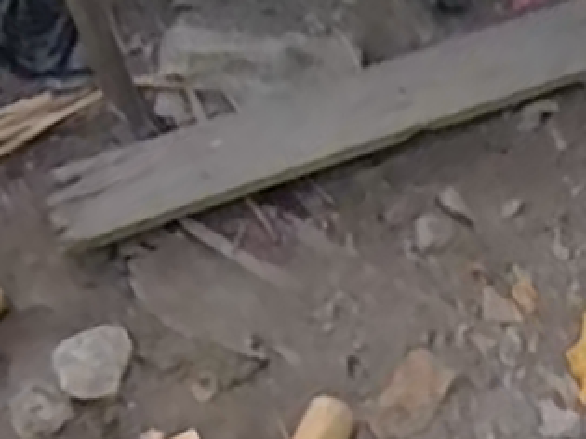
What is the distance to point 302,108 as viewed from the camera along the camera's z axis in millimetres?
1161

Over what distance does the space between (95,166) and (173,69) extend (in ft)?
0.388

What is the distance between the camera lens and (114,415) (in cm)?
102.6

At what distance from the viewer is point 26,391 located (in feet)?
3.394

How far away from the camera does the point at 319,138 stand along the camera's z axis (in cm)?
114.4

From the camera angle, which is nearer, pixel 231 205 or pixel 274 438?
pixel 274 438

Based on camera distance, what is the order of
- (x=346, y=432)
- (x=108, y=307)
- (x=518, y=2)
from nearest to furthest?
(x=346, y=432)
(x=108, y=307)
(x=518, y=2)

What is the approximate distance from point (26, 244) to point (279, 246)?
225 millimetres

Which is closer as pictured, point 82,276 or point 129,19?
point 82,276

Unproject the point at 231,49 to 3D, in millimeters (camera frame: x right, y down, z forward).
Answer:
(-56, -155, 1184)

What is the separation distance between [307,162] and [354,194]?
0.052 meters

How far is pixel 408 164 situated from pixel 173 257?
221mm

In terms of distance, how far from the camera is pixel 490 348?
1.001m

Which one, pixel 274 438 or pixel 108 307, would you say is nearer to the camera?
pixel 274 438

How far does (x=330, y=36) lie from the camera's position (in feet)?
3.972

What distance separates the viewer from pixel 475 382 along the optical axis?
981mm

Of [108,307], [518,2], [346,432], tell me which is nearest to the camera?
[346,432]

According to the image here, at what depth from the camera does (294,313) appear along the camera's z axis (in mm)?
1057

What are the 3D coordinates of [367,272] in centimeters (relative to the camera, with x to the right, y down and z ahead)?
(6.2, 4.4, 107.2)

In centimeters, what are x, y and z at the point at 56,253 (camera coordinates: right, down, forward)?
(-20.5, 3.0, 113.2)

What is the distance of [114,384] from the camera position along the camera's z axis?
1039mm

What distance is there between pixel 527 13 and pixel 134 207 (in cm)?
40.6

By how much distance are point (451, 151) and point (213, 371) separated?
0.291 m
